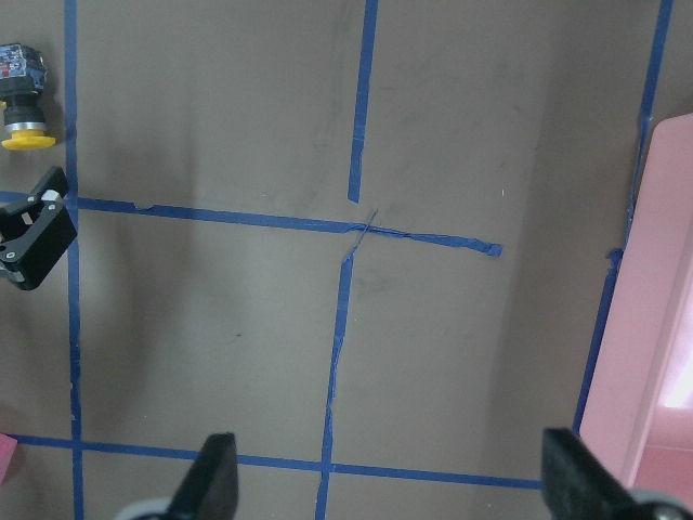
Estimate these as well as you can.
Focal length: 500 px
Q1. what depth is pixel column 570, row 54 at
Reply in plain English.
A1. Maybe 40.8cm.

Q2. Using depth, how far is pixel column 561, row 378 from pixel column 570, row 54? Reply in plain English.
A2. About 28.6cm apart.

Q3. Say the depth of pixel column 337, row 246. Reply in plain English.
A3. Depth: 44.4cm.

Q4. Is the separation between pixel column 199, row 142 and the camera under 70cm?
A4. Yes.

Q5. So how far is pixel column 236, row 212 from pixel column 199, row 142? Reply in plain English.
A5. Around 6.6cm.

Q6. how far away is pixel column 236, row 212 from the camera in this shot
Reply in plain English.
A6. Maybe 43.8cm.

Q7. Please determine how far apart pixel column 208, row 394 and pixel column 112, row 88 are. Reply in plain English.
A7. About 28.4cm.

